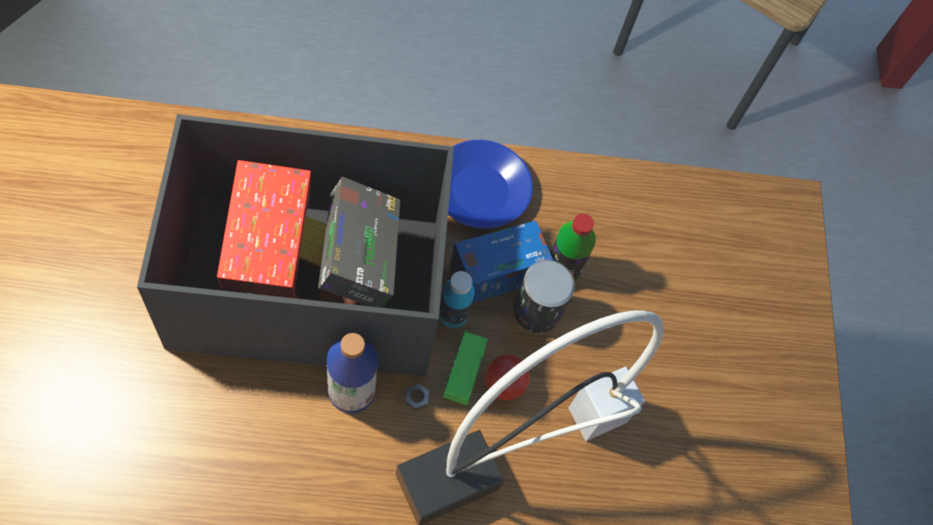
Question: Tell me the distance from the viewpoint to the bottle at (351, 373).
Answer: approximately 4.4 feet

Question: Depth estimate for the box at (500, 259), please.
Answer: approximately 5.0 feet

Question: What distance is the point at (203, 336) from the camera at?
Answer: approximately 4.7 feet

Question: Please report the distance between the lens and the nut at (418, 390).
Answer: approximately 4.9 feet

Question: How far away does the point at (450, 204) sit from the point where this was shot?
Answer: approximately 5.3 feet

